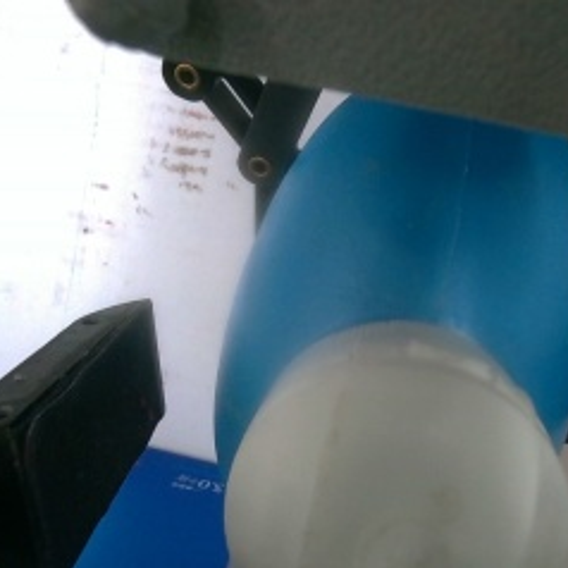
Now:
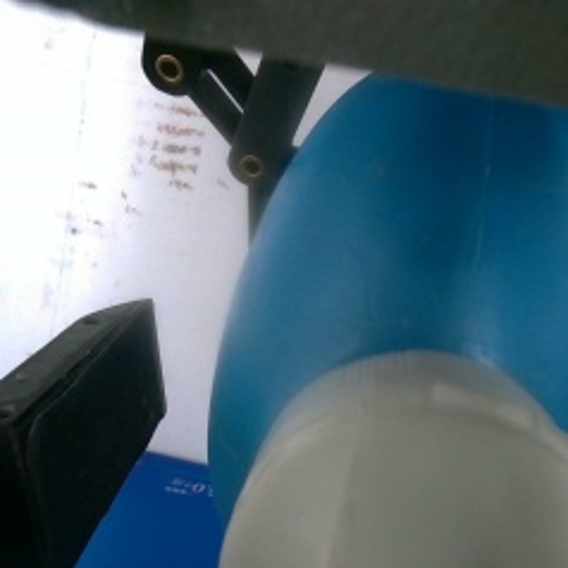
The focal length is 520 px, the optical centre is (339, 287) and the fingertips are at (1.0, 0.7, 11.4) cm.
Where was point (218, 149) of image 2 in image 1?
[227, 151]
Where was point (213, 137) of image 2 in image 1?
[223, 140]
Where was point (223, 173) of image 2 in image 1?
[232, 174]
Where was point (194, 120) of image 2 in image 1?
[204, 123]
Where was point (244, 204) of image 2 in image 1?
[251, 202]
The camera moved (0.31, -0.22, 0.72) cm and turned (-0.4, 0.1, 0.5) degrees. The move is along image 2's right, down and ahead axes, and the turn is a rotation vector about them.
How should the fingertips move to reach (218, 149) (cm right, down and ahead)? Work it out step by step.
Match in image 1: (227, 151)
Lens distortion: small
Without the rotation = (227, 151) rotated by (0.4, -0.1, -0.5) degrees = (225, 148)
Parallax in x = 225 - 218 = 7 px, too small to triangulate
Depth by eye ≈ 32.7 cm
Right of the camera = (x - centre x) * depth / focal length = (218 - 339) * 32.7 / 520 = -7.6 cm
Down from the camera = (y - centre y) * depth / focal length = (149 - 287) * 32.7 / 520 = -8.7 cm
From the fingertips = (right, down, depth) - fingertips = (-7.6, -8.7, 32.7) - (1.0, 0.7, 11.4) = (-8.6, -9.4, 21.3) cm
Between the fingers? no
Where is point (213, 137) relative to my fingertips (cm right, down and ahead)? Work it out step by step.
Match in image 1: (223, 140)
Lens distortion: small
Without the rotation = (223, 140) rotated by (0.4, -0.1, -0.5) degrees = (221, 137)
Parallax in x = 221 - 213 = 8 px, too small to triangulate
Depth by eye ≈ 32.6 cm
Right of the camera = (x - centre x) * depth / focal length = (213 - 339) * 32.6 / 520 = -7.9 cm
Down from the camera = (y - centre y) * depth / focal length = (137 - 287) * 32.6 / 520 = -9.4 cm
From the fingertips = (right, down, depth) - fingertips = (-7.9, -9.4, 32.6) - (1.0, 0.7, 11.4) = (-8.9, -10.1, 21.2) cm
Between the fingers? no
